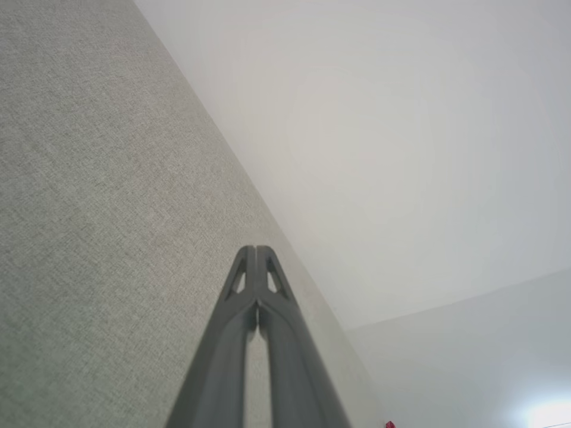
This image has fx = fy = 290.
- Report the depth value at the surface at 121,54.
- 10.7 in
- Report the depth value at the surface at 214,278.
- 9.8 in
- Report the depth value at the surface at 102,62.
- 9.4 in
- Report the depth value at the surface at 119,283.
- 6.9 in
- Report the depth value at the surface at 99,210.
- 7.0 in
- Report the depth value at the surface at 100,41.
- 9.8 in
